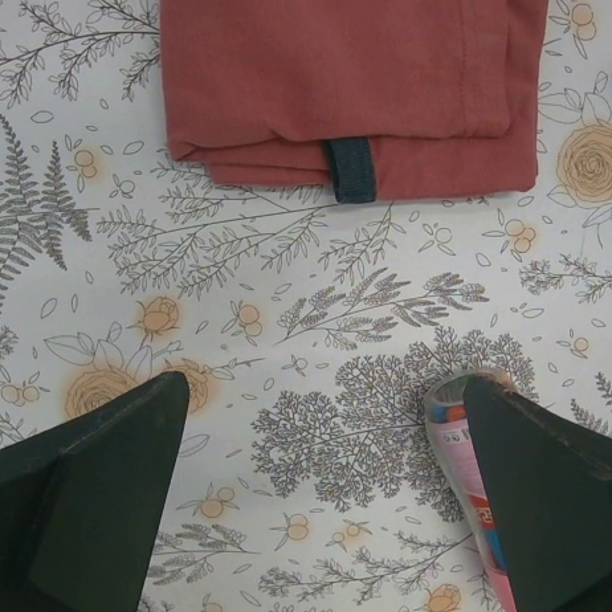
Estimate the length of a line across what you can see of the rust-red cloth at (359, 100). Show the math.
Real span: about 17.0 cm
Edge pixels: (164, 100), (535, 100)
Span in the image = 535 - 164 = 371 px
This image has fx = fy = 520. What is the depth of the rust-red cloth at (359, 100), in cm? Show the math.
Depth = focal length * real span / span in the image = 520 * 17.0 / 371 = 23.8 cm
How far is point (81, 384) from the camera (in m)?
0.266
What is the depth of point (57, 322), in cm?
26.1
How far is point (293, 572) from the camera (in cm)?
28.4
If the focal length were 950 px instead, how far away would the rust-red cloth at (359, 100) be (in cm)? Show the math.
Depth = focal length * real span / span in the image = 950 * 17.0 / 371 = 43.5 cm
